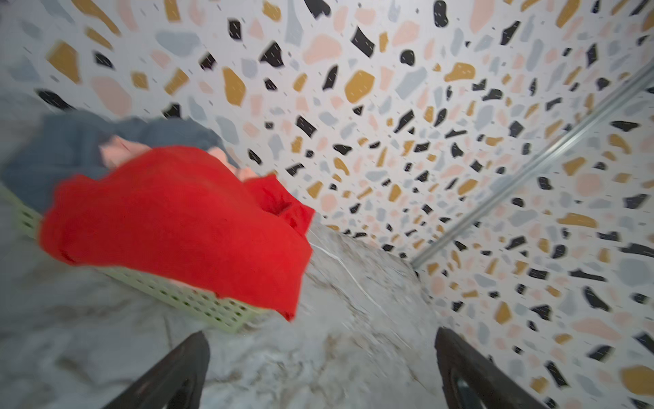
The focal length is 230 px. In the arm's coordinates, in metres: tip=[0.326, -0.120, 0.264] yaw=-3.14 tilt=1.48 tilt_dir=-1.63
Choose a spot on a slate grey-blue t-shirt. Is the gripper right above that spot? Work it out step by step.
Slate grey-blue t-shirt: pixel (64, 148)
Where the gripper would land: below the image
Offset right in the image ≈ -0.224 m
Offset up in the image ≈ 0.185 m
Image right, in the arm's axes = (cos(yaw), sin(yaw)) = (cos(-3.14), sin(-3.14)) = (-1.000, -0.002)
Image up, in the arm's axes = (-sin(yaw), cos(yaw)) = (0.002, -1.000)
Move = offset right × image right + offset up × image up = -0.224 × (-1.000, -0.002) + 0.185 × (0.002, -1.000) = (0.224, -0.185) m
New position = tip + move = (0.326, -0.120) + (0.224, -0.185) = (0.550, -0.305) m
Distance to move = √(0.224² + (-0.185)²) = 0.291 m
Lined up (within 0.02 m)? 0.291 ≥ 0.02, so no
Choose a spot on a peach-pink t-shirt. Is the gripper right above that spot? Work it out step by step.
Peach-pink t-shirt: pixel (117, 150)
Where the gripper would land: below the image
Offset right in the image ≈ -0.194 m
Offset up in the image ≈ 0.212 m
Image right, in the arm's axes = (cos(yaw), sin(yaw)) = (cos(-3.14), sin(-3.14)) = (-1.000, -0.002)
Image up, in the arm's axes = (-sin(yaw), cos(yaw)) = (0.002, -1.000)
Move = offset right × image right + offset up × image up = -0.194 × (-1.000, -0.002) + 0.212 × (0.002, -1.000) = (0.194, -0.212) m
New position = tip + move = (0.326, -0.120) + (0.194, -0.212) = (0.520, -0.332) m
Distance to move = √(0.194² + (-0.212)²) = 0.287 m
Lined up (within 0.02 m)? 0.287 ≥ 0.02, so no
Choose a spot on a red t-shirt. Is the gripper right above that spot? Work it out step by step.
Red t-shirt: pixel (177, 227)
Where the gripper would land: below the image
Offset right in the image ≈ -0.087 m
Offset up in the image ≈ 0.126 m
Image right, in the arm's axes = (cos(yaw), sin(yaw)) = (cos(-3.14), sin(-3.14)) = (-1.000, -0.002)
Image up, in the arm's axes = (-sin(yaw), cos(yaw)) = (0.002, -1.000)
Move = offset right × image right + offset up × image up = -0.087 × (-1.000, -0.002) + 0.126 × (0.002, -1.000) = (0.087, -0.126) m
New position = tip + move = (0.326, -0.120) + (0.087, -0.126) = (0.413, -0.246) m
Distance to move = √(0.087² + (-0.126)²) = 0.153 m
Lined up (within 0.02 m)? 0.153 ≥ 0.02, so no
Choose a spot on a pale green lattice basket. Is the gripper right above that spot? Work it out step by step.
Pale green lattice basket: pixel (198, 301)
Where the gripper would land: below the image
Offset right in the image ≈ -0.033 m
Offset up in the image ≈ 0.136 m
Image right, in the arm's axes = (cos(yaw), sin(yaw)) = (cos(-3.14), sin(-3.14)) = (-1.000, -0.002)
Image up, in the arm's axes = (-sin(yaw), cos(yaw)) = (0.002, -1.000)
Move = offset right × image right + offset up × image up = -0.033 × (-1.000, -0.002) + 0.136 × (0.002, -1.000) = (0.033, -0.136) m
New position = tip + move = (0.326, -0.120) + (0.033, -0.136) = (0.359, -0.256) m
Distance to move = √(0.033² + (-0.136)²) = 0.140 m
Lined up (within 0.02 m)? 0.140 ≥ 0.02, so no
